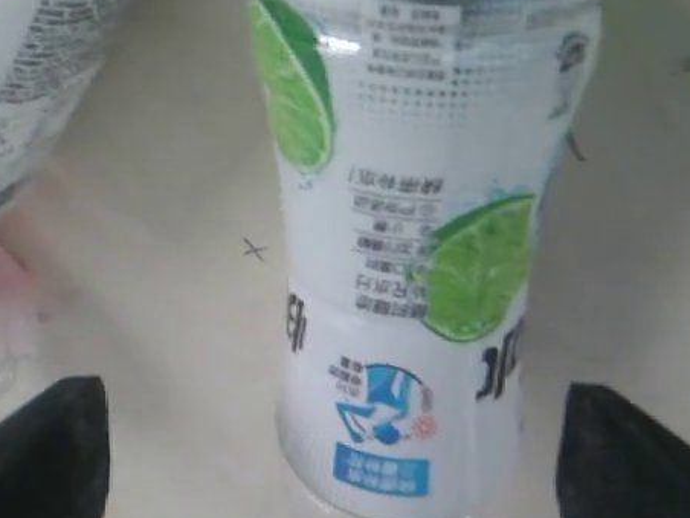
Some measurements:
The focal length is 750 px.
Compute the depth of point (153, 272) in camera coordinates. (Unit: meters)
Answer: Around 0.265 m.
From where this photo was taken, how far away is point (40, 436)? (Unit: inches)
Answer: I'd estimate 3.7 in.
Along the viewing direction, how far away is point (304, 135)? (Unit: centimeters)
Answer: About 14.0 cm from the camera.
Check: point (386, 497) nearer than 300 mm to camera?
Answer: yep
